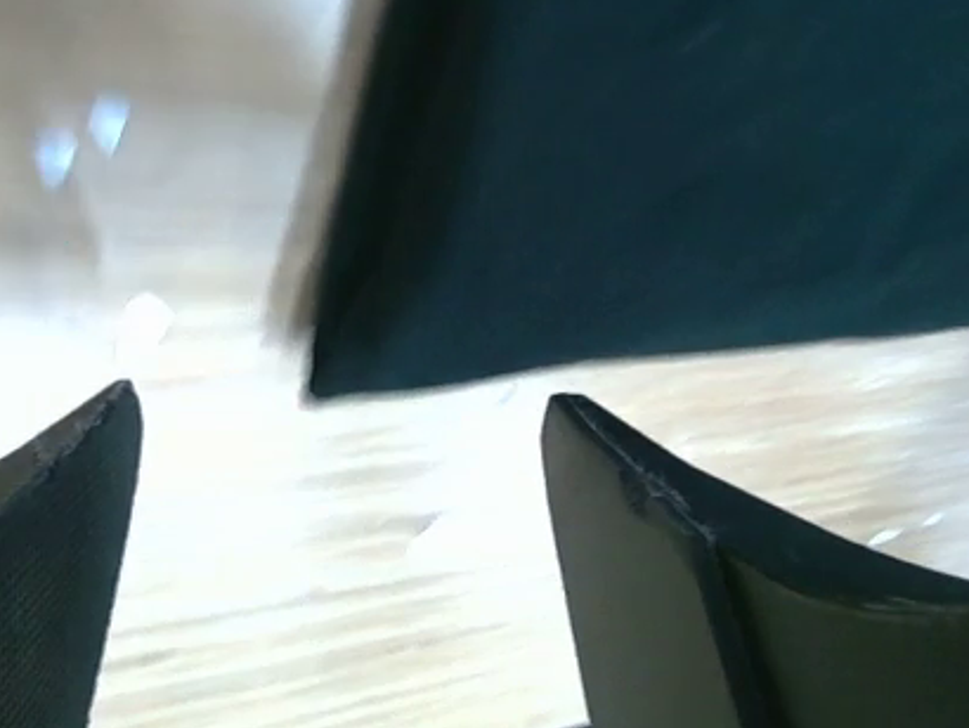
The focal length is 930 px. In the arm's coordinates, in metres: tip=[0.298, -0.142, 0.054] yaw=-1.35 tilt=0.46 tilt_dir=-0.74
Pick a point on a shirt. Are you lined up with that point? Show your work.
Shirt: pixel (722, 67)
Where the gripper would land: (273, 270)
Offset right in the picture ≈ 0.088 m
Offset up in the picture ≈ 0.032 m
Picture right, in the arm's axes = (cos(yaw), sin(yaw)) = (cos(-1.35), sin(-1.35)) = (0.219, -0.976)
Picture up, in the arm's axes = (-sin(yaw), cos(yaw)) = (0.976, 0.219)
Move = offset right * picture right + offset up * picture up = 0.088 * (0.219, -0.976) + 0.032 * (0.976, 0.219) = (0.051, -0.079) m
Target = tip + move = (0.298, -0.142) + (0.051, -0.079) = (0.349, -0.221) m
Length of the move = sqrt(0.051^2 + (-0.079)^2) = 0.094 m
Lined up (within 0.02 m)? 0.094 >= 0.02, so no
